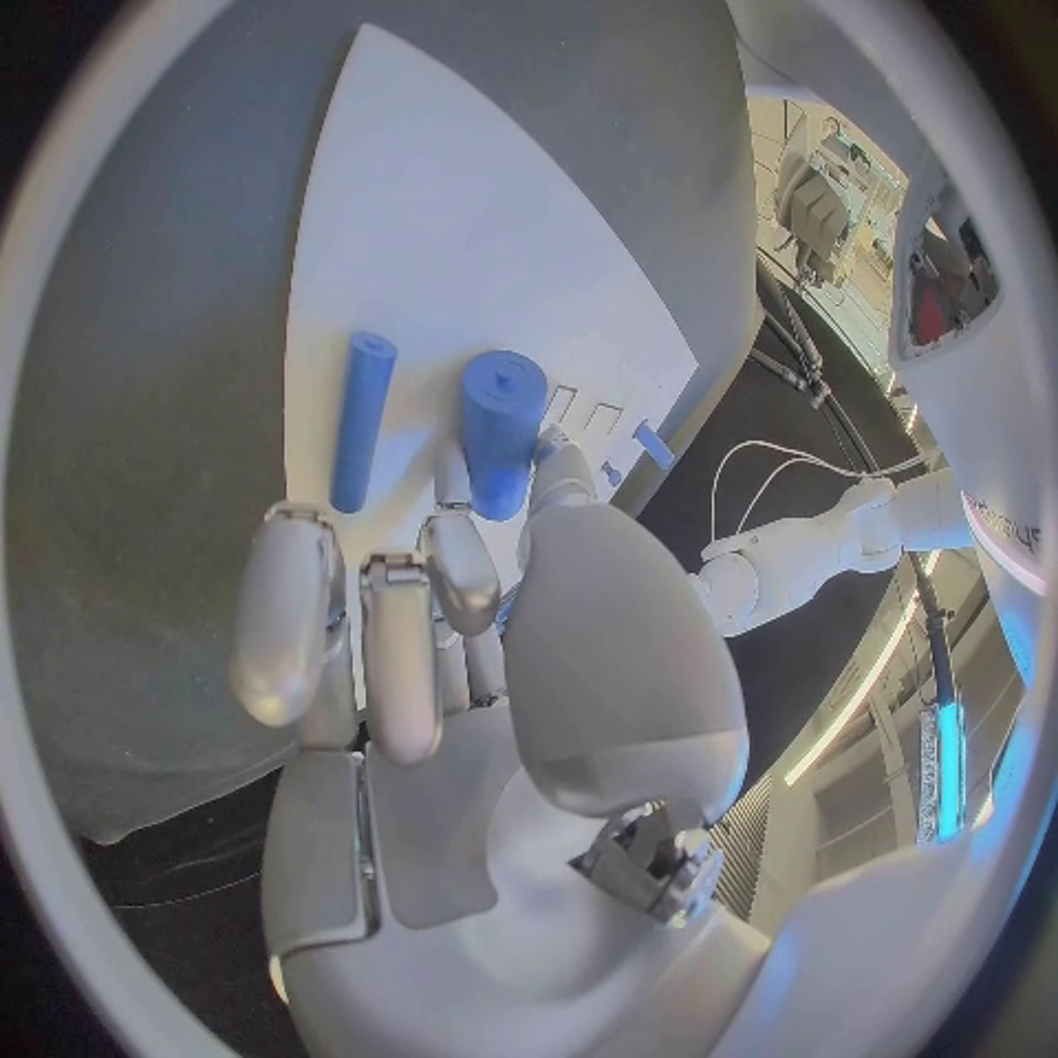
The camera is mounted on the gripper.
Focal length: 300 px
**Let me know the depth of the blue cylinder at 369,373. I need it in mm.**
That's 73 mm.

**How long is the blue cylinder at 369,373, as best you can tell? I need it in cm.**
It's 5 cm long.

